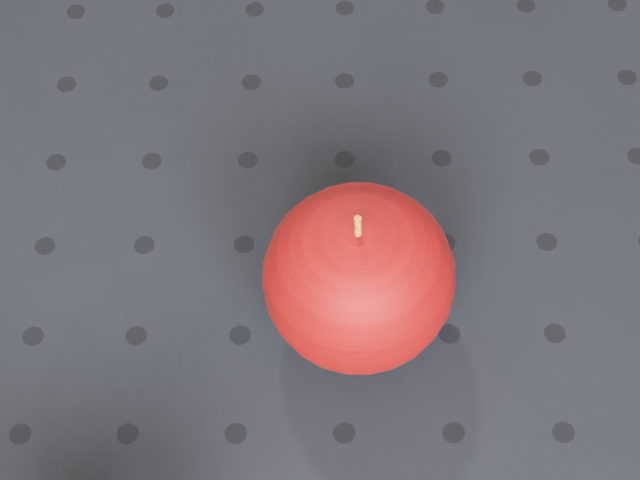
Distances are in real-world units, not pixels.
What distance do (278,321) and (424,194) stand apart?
9.9cm

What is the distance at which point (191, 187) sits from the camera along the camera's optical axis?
1.718 feet

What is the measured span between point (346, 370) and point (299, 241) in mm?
49

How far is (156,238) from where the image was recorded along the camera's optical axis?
512mm

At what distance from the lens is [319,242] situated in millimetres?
438

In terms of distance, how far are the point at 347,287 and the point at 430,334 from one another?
39mm

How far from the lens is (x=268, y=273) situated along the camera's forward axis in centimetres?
45.2

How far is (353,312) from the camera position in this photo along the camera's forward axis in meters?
0.43

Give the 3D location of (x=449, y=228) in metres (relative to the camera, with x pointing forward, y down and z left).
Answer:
(0.510, -0.005, -0.051)

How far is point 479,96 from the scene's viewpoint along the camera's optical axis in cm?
54.1

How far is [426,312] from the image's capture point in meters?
0.44

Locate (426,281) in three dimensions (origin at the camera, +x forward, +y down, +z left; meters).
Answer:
(0.439, 0.014, -0.036)

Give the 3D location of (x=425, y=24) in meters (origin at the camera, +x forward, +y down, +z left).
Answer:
(0.561, -0.093, -0.046)

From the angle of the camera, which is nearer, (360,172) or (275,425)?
(275,425)

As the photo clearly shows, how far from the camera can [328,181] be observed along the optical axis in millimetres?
523

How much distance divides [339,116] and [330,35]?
1.68 inches

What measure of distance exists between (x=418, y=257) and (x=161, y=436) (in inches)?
4.59

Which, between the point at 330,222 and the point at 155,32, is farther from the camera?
the point at 155,32

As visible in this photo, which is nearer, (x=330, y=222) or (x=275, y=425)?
(x=330, y=222)

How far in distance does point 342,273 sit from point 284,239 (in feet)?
0.09

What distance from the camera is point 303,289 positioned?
437 millimetres

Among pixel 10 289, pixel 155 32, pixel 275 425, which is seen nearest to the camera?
pixel 275 425

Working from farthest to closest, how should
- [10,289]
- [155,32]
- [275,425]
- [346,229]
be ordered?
[155,32], [10,289], [275,425], [346,229]
